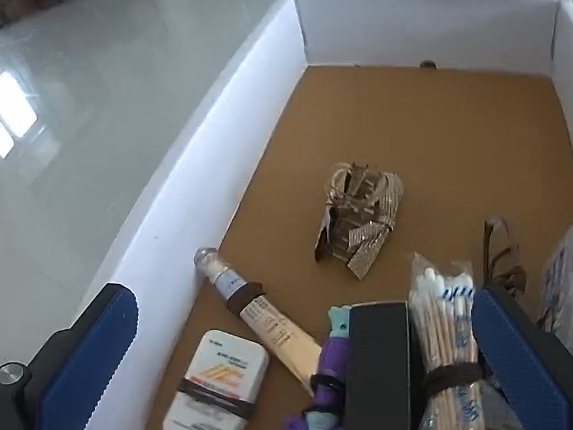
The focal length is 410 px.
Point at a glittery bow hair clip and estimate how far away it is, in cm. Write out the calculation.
Location: (360, 220)
Edges: (324, 211), (392, 229)
Apparent size = √((392 − 324)² + (229 − 211)²) = 70 px
Actual size ≈ 5.5 cm
Depth = focal length × actual size / apparent size = 410 × 5.5 / 70 = 32.2 cm
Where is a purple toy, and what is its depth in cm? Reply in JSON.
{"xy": [318, 426], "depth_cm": 19.0}
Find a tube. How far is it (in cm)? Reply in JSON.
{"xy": [256, 312], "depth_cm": 26.7}
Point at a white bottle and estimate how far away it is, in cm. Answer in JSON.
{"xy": [216, 393], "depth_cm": 23.5}
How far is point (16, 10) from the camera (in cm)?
326.4
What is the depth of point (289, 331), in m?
0.25
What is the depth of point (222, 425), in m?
0.22
